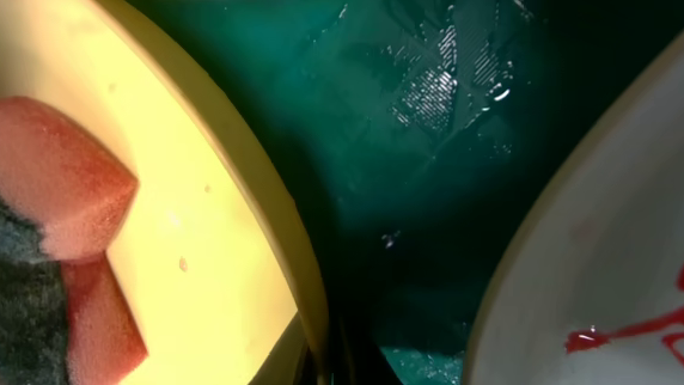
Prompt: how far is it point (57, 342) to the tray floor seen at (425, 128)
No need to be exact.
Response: 13 centimeters

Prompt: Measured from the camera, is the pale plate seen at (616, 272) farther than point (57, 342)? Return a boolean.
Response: False

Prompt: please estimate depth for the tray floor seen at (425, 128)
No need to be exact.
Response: 7 centimeters

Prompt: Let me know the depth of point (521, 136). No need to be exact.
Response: 7 centimeters

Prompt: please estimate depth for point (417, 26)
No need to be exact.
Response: 7 centimeters

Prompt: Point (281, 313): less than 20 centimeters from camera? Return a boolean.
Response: True

